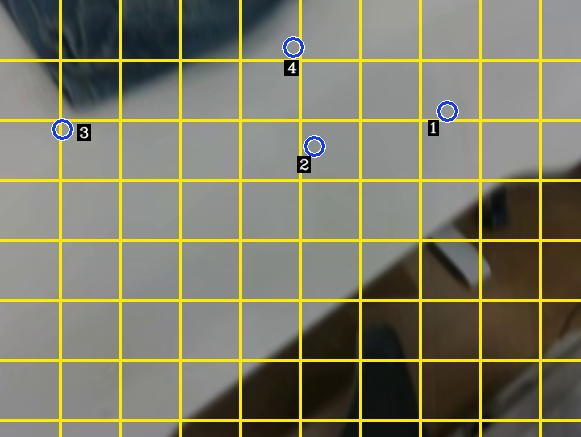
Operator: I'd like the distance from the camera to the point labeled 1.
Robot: The distance between the camera and the point labeled 1 comes out to 532 millimetres.
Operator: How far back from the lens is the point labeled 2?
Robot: Along the camera's viewing axis, the point labeled 2 is 515 millimetres out.
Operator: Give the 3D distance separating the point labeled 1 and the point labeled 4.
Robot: The vector from the point labeled 1 to the point labeled 4 has a length of 153 millimetres.
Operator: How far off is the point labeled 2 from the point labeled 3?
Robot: Between the point labeled 3 and the point labeled 2, the distance is 211 millimetres.
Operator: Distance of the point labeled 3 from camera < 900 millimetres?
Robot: Yep
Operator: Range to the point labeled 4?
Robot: The depth of the point labeled 4 is 566 millimetres.
